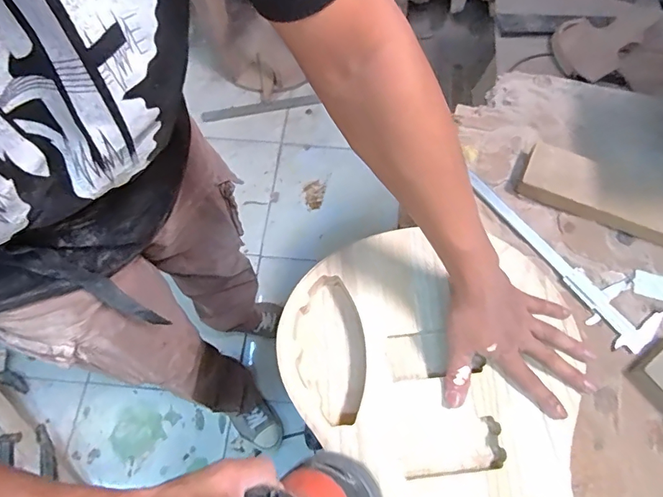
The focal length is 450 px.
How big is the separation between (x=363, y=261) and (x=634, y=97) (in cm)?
50.0

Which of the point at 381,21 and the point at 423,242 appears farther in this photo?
the point at 423,242

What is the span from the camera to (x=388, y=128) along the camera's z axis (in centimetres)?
31.9

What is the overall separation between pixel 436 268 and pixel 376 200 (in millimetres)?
842

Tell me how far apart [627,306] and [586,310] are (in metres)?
0.050

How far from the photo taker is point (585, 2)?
3.954ft

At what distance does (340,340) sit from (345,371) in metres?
0.036

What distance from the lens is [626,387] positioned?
0.496 metres

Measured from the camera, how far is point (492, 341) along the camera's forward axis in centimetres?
43.1

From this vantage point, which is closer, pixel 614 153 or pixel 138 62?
pixel 138 62

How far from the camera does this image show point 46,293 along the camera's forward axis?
0.489 meters

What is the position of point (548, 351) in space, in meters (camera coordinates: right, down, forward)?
(0.225, 0.107, 0.452)

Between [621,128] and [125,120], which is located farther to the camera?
[621,128]

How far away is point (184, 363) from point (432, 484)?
0.490m

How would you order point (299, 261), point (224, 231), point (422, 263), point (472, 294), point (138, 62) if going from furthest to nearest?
point (299, 261) → point (224, 231) → point (422, 263) → point (472, 294) → point (138, 62)

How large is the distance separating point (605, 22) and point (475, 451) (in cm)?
117.7

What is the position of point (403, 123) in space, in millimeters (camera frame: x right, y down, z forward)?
(51, -88, 314)

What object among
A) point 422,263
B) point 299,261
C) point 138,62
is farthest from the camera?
point 299,261

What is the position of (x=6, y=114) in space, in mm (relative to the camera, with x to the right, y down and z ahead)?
(-182, -75, 265)

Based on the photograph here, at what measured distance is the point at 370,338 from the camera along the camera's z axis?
1.616 feet

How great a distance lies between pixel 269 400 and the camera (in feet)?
3.809

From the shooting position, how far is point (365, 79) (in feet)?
0.972

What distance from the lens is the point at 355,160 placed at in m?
1.406
